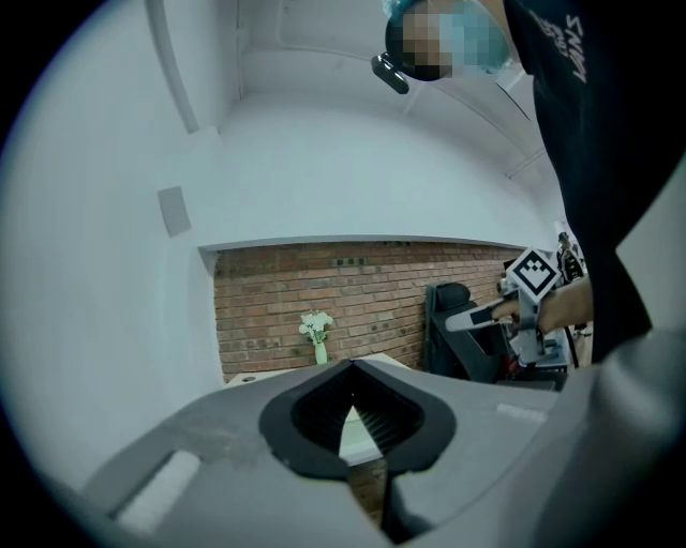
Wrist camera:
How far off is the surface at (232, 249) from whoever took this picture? 0.803m
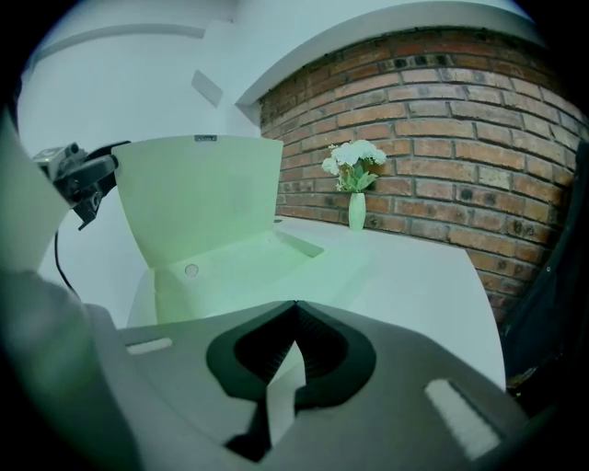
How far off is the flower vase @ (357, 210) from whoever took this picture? 0.414m
